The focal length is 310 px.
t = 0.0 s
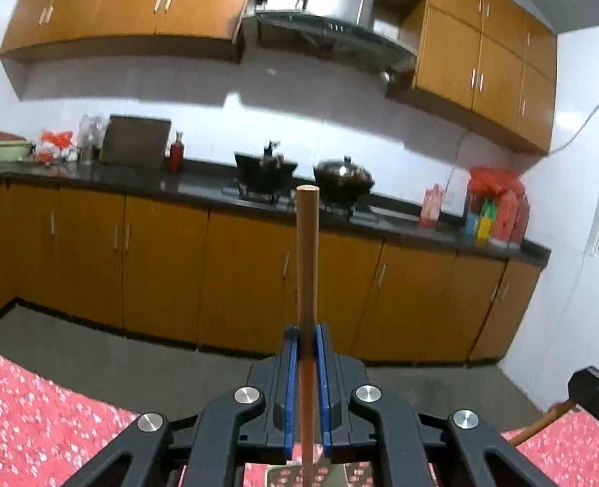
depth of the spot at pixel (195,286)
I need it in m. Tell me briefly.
It's 1.30 m away.
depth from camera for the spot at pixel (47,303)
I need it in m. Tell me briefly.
Roughly 1.23 m from the viewpoint.
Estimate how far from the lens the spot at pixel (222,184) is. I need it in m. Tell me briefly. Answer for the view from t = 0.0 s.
I'd estimate 1.52 m.
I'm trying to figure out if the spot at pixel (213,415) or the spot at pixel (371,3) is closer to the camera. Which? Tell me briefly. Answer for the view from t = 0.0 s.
The spot at pixel (213,415) sits closer.
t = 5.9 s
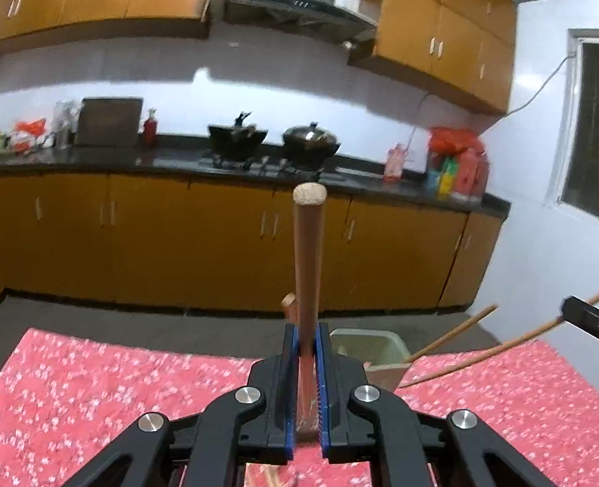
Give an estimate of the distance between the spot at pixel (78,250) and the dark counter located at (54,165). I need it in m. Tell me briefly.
Just about 0.42 m.
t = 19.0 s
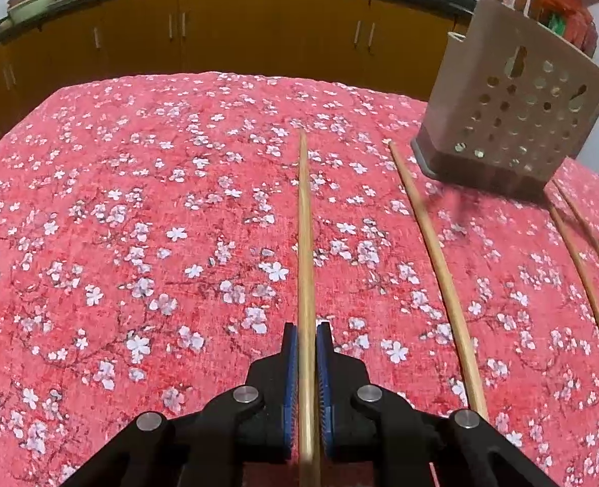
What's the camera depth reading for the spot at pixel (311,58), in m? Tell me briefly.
Approximately 1.13 m.
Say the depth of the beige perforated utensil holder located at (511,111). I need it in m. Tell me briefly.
0.17 m from the camera.
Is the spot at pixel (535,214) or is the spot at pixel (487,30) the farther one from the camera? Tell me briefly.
The spot at pixel (535,214), by depth.
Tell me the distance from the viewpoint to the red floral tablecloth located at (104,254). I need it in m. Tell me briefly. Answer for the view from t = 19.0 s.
Roughly 0.14 m from the viewpoint.
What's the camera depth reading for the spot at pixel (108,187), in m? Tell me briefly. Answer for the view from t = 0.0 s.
1.13 m.
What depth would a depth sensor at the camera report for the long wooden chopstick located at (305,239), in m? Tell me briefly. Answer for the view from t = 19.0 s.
It's 0.16 m away.
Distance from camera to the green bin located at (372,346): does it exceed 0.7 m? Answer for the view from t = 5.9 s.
No
